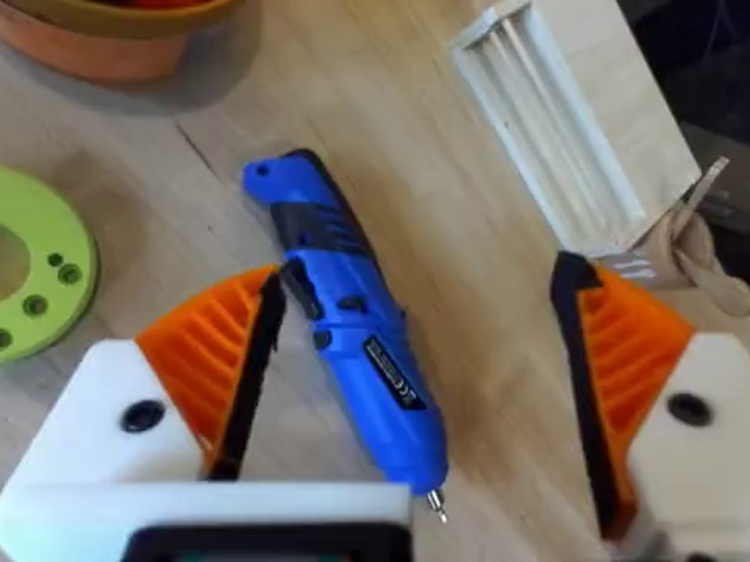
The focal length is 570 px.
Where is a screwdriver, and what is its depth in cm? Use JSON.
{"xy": [349, 337], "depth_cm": 30.1}
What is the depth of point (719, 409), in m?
0.114
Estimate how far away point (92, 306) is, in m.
0.279
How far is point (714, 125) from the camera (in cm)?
202.2
